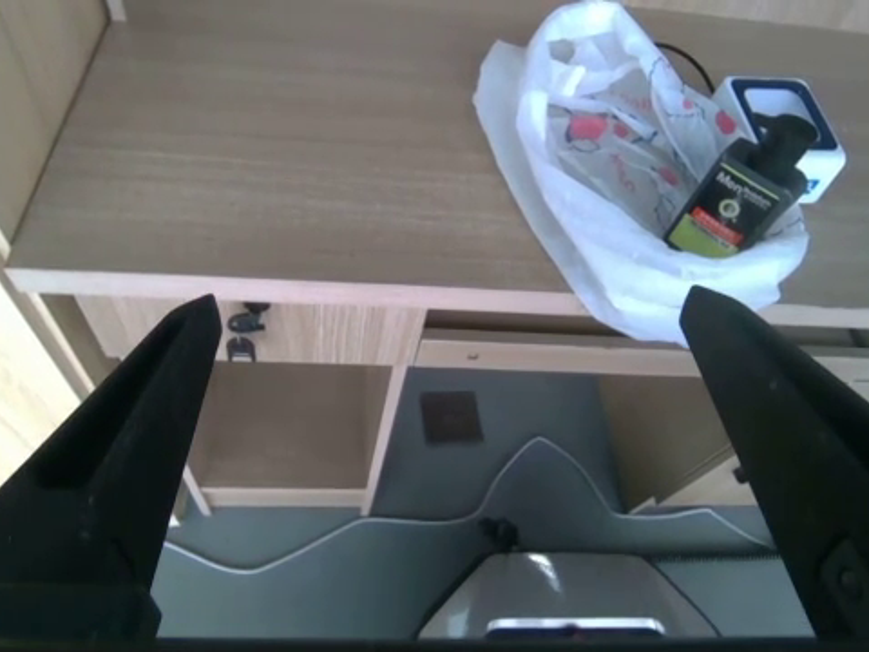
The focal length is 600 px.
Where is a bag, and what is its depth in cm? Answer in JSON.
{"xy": [607, 136], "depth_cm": 59.7}
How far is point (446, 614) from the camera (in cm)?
92.3
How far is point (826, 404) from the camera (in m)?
0.092
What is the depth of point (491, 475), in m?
1.121
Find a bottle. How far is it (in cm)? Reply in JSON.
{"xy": [752, 187], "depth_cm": 45.1}
